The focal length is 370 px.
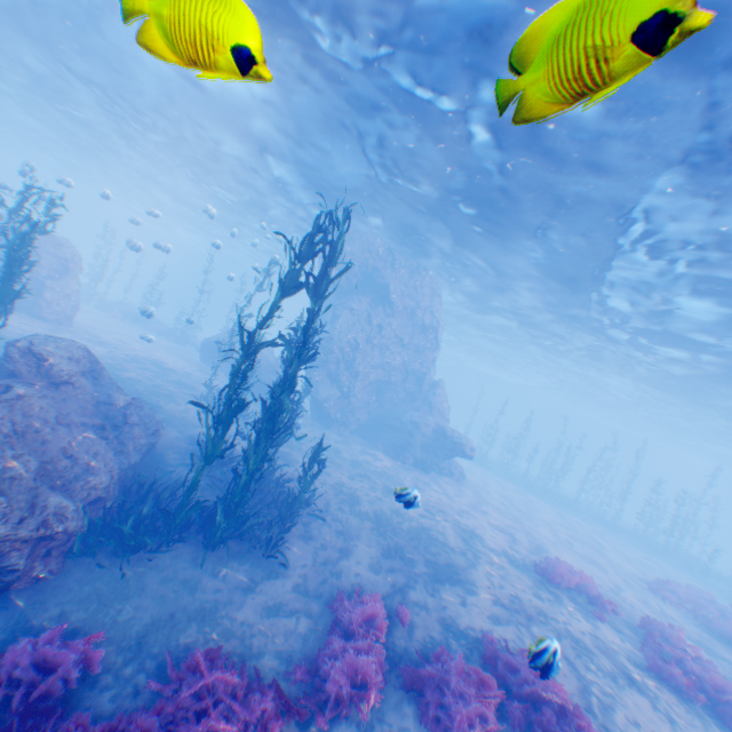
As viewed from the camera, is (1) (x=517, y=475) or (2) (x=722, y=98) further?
(1) (x=517, y=475)

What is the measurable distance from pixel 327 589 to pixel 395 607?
1665 millimetres

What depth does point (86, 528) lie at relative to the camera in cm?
762

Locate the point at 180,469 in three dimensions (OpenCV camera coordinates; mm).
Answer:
(-5518, 3073, 10867)

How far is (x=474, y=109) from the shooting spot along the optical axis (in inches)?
432

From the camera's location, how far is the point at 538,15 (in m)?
7.87

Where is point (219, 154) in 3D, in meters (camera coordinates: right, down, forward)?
(-8.85, -12.70, 22.03)

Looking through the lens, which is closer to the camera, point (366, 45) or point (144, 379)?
point (366, 45)

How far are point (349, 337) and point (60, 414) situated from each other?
52.5 ft

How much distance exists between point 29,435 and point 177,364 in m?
16.2

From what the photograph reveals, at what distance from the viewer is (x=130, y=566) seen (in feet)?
25.2

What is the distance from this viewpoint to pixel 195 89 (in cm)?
1623

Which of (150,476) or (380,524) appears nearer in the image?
(150,476)

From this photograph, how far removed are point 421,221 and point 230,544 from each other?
17139 millimetres

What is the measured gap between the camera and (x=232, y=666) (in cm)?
600

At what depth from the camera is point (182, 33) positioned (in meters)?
1.91

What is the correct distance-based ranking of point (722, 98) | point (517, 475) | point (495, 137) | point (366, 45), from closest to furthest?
point (722, 98) → point (366, 45) → point (495, 137) → point (517, 475)

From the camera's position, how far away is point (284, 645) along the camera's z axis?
7168 millimetres

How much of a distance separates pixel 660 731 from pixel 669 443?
6620 cm

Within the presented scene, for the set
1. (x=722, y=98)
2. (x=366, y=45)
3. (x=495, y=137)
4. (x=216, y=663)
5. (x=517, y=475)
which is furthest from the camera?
(x=517, y=475)

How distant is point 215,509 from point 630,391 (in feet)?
133

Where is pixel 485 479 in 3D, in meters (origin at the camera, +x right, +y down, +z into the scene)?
(9.61, 9.15, 29.44)

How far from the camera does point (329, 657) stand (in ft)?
22.7
